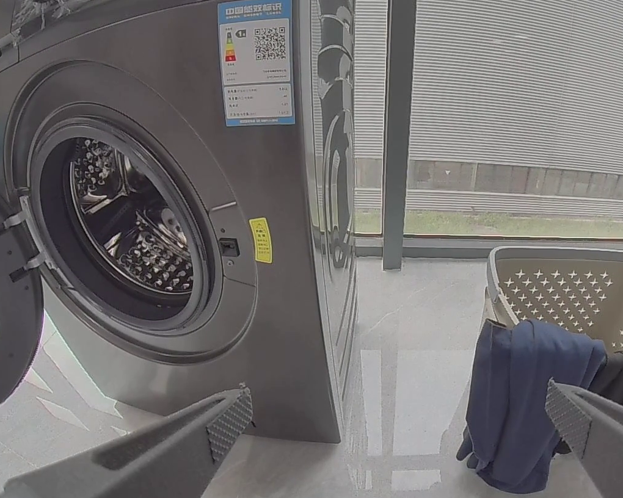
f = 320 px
The distance from the camera to the grey metal washing machine at [173, 168] is 34.0cm.
The distance separating the grey metal washing machine at [173, 168] and pixel [334, 126] is roughly 19.9cm.
The estimated depth of pixel [507, 454] from the camera is 36.2cm.
From the lens, pixel [431, 141] is about 98.5cm away.
Compared with pixel [334, 126], pixel [295, 369] is farther from the lens by 6.9cm.
Pixel [324, 315] sits 40.4cm from the camera.
